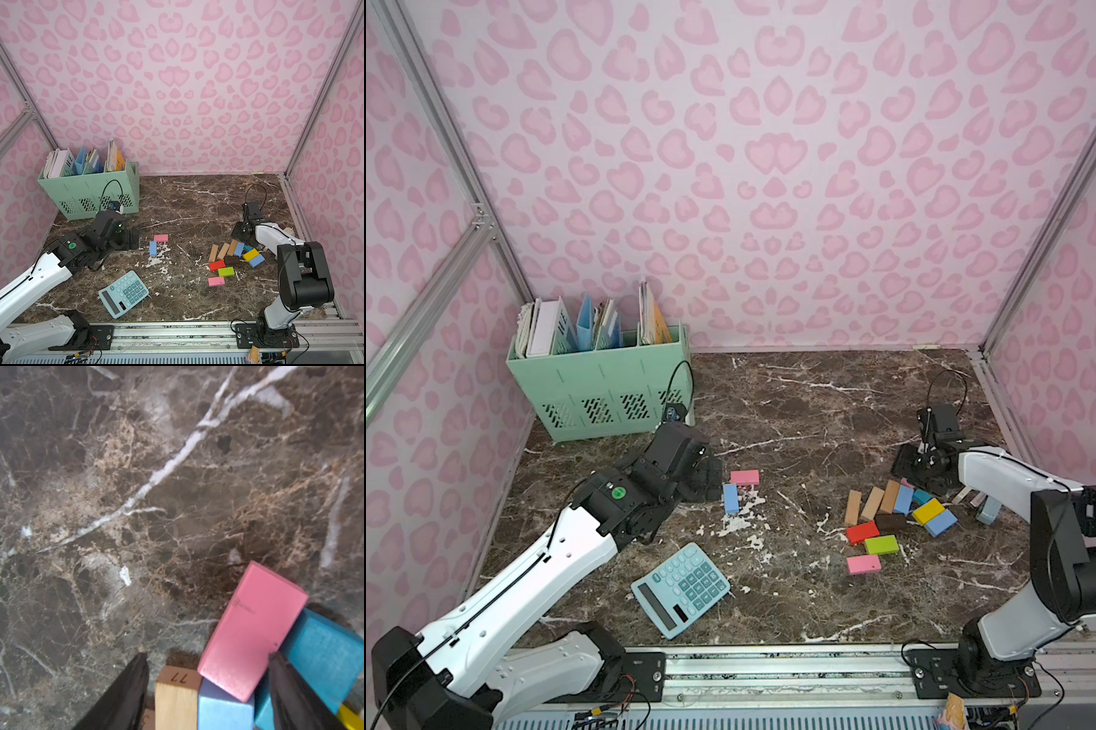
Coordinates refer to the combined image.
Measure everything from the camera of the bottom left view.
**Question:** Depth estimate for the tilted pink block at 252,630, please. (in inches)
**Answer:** Around 3.8 in.

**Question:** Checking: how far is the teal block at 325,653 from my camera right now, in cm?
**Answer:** Maybe 8.5 cm.

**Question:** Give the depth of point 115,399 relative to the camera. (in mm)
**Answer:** Estimated at 123 mm.

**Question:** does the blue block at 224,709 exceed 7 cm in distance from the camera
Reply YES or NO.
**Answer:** YES

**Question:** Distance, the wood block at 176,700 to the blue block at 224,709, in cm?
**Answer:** About 2.6 cm, straight-line.

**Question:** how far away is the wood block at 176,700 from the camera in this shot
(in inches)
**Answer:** Roughly 4.5 in.

